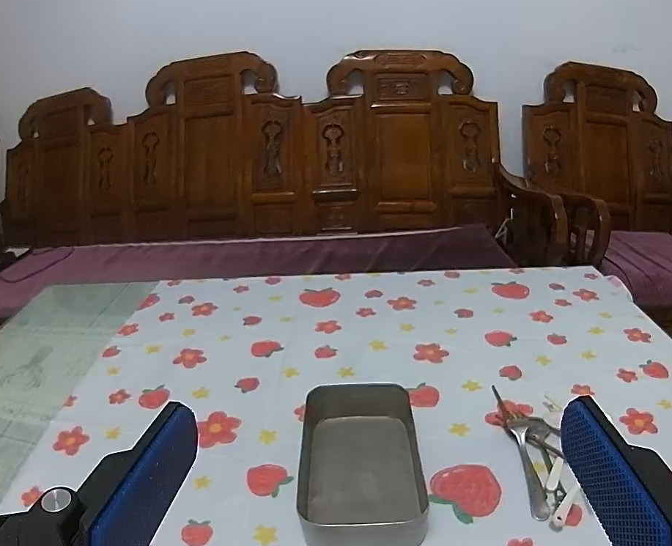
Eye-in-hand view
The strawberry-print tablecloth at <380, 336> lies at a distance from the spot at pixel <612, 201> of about 1.30 m.
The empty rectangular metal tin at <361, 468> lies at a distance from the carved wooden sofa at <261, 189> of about 1.25 m.
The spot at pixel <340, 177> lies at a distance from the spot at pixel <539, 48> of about 0.91 m.
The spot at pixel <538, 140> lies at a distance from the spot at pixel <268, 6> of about 1.11 m.
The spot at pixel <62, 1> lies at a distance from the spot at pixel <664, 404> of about 2.33 m.
